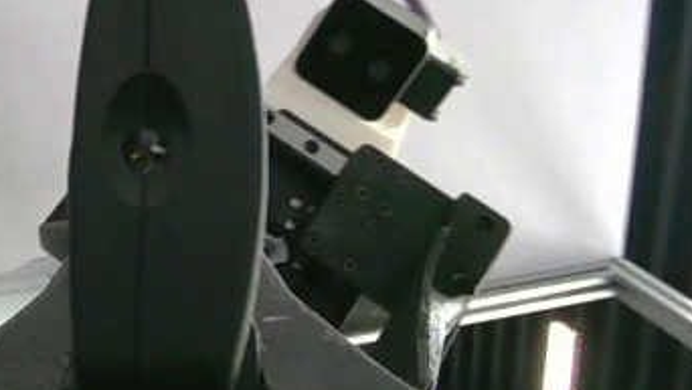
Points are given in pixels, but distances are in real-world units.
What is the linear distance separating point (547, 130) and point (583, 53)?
0.296ft

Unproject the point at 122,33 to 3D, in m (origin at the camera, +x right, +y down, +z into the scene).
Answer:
(-0.019, -0.014, 0.073)

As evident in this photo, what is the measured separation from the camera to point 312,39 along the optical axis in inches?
13.66

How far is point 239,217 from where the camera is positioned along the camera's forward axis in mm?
74

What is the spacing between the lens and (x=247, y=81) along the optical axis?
2.97 inches

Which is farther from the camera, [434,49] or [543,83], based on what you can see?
[543,83]

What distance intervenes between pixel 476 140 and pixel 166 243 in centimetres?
91.5

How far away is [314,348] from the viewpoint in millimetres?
93

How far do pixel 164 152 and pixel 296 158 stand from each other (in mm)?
258

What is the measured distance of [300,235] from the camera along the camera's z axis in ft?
1.04

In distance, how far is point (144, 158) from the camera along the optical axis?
7.4 centimetres

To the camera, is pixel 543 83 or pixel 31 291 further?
pixel 543 83

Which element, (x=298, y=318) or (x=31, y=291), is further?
(x=31, y=291)

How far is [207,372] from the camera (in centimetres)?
7.5

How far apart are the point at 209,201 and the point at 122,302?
11mm

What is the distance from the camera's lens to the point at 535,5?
3.078 feet

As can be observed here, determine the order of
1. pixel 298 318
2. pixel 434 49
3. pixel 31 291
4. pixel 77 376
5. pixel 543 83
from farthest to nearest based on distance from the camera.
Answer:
1. pixel 543 83
2. pixel 31 291
3. pixel 434 49
4. pixel 298 318
5. pixel 77 376

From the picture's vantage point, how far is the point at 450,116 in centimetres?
94.9

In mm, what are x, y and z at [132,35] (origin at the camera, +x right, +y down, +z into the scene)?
(-18, -14, 73)

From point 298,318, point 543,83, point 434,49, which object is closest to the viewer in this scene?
point 298,318

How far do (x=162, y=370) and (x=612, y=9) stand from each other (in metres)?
0.97

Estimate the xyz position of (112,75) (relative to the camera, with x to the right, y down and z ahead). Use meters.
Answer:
(-0.020, -0.010, 0.072)
